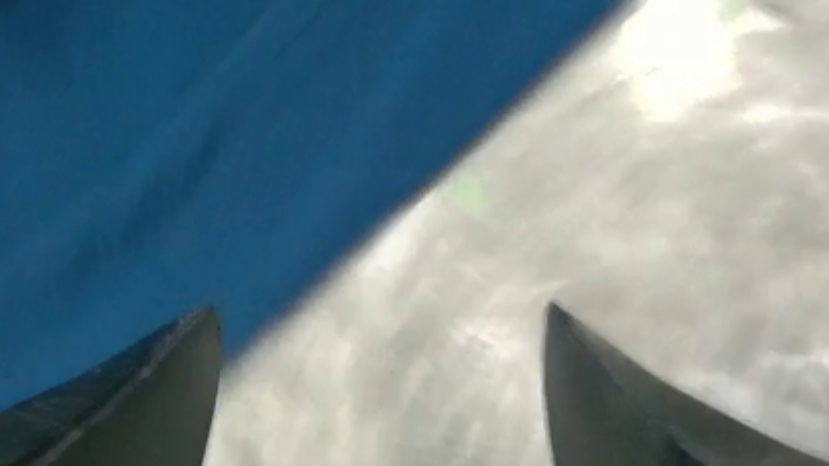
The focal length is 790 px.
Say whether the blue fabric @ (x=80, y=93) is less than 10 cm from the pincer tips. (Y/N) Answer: N
